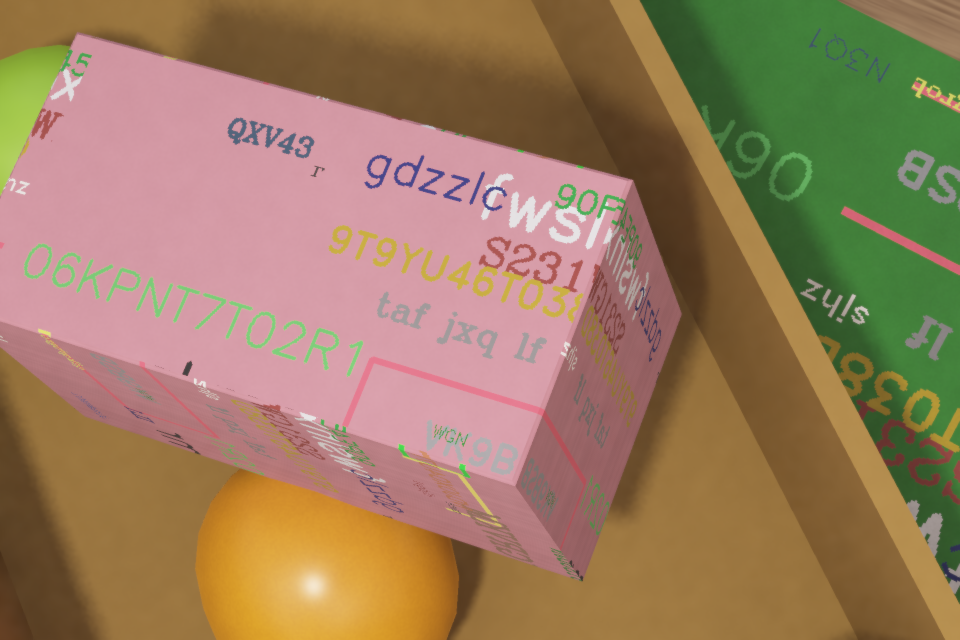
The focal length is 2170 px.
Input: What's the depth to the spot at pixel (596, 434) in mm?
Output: 446 mm
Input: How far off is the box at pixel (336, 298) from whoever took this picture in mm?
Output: 424 mm
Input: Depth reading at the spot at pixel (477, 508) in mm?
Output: 436 mm
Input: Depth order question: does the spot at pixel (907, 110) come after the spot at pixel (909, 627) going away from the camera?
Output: yes
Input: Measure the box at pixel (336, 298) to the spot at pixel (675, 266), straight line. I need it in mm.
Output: 161 mm
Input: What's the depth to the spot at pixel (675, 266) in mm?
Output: 564 mm
